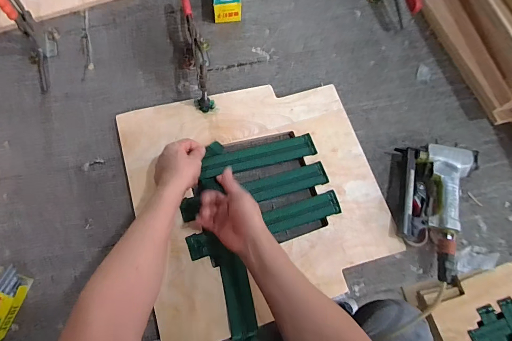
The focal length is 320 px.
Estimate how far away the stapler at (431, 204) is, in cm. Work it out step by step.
Edges: (465, 148), (439, 280)
Actual size ≈ 25.5 cm
Size in the image = sqrt((465 - 439)^2 + (280 - 148)^2) = 135 px
Depth = focal length * actual size / size in the image = 320 * 25.5 / 135 = 60.4 cm
